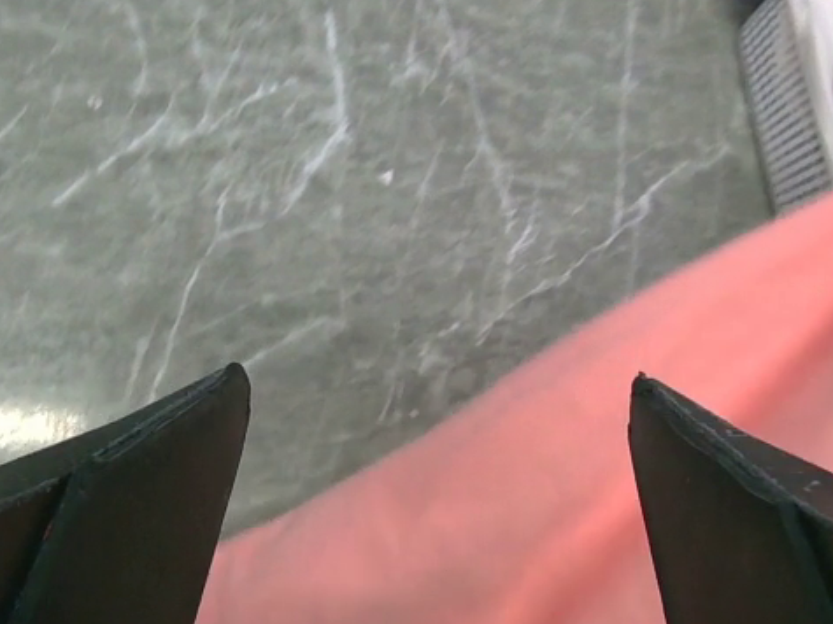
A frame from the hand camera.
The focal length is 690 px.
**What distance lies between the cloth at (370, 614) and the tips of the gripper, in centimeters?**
24.8cm

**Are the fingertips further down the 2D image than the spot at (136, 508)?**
no

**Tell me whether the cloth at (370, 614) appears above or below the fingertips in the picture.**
below

